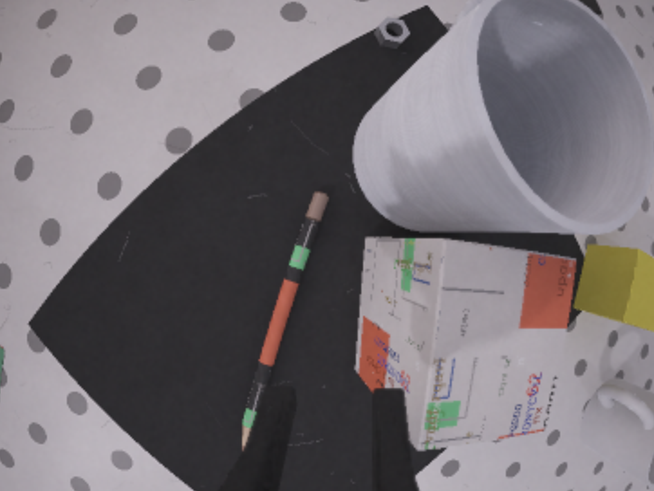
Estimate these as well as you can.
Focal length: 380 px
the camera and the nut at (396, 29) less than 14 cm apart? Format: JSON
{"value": false}
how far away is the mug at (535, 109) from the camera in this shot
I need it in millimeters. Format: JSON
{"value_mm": 152}
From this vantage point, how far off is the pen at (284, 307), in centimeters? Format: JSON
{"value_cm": 18.3}
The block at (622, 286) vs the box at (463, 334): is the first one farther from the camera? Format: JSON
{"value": true}
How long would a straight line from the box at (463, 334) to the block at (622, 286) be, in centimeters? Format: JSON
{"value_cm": 15.8}
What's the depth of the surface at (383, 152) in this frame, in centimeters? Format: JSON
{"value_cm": 14.9}
